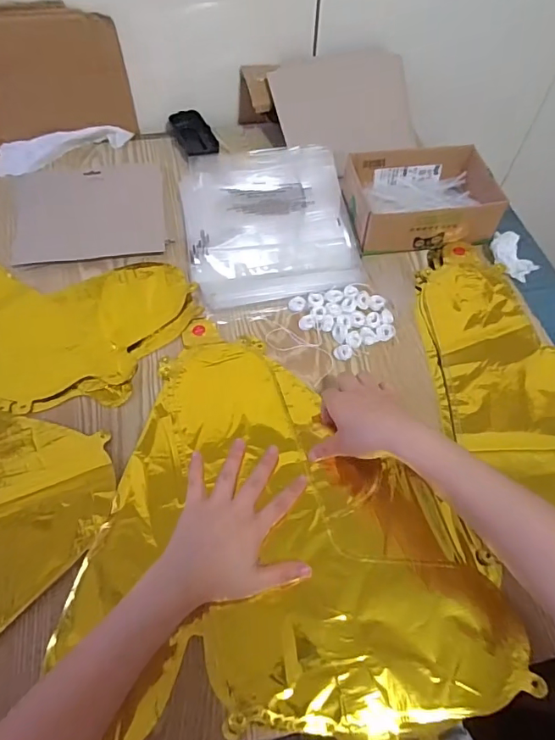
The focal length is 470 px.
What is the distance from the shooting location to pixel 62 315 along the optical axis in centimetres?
57.1

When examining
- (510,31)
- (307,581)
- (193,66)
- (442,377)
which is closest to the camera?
(307,581)

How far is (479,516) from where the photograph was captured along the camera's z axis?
362 millimetres

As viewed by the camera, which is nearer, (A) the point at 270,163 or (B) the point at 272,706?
(B) the point at 272,706

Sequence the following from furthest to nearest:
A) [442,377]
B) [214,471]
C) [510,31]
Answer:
[510,31], [442,377], [214,471]

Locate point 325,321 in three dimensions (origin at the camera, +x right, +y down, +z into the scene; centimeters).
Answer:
(5.8, -5.8, 57.0)

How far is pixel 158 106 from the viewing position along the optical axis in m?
0.74

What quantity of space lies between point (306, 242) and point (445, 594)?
0.44 meters

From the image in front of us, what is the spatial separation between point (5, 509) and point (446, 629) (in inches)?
16.24

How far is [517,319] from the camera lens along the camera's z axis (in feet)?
1.89

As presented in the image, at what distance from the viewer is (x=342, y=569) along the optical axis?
1.409ft

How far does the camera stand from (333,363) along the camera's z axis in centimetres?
54.8

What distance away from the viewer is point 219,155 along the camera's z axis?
0.73 m

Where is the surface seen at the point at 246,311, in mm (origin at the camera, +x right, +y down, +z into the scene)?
(-38, -72, 583)

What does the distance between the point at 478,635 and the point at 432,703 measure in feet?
0.22

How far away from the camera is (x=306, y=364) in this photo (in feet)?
1.79

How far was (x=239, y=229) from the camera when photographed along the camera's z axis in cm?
63.6

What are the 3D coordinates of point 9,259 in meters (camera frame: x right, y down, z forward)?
(-0.347, -0.143, 0.612)

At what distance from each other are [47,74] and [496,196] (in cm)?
66.2

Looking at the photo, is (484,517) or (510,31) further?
(510,31)

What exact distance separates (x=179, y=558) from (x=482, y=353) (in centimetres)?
40.3

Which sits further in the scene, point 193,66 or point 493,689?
point 193,66

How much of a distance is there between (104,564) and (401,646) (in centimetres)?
26.6
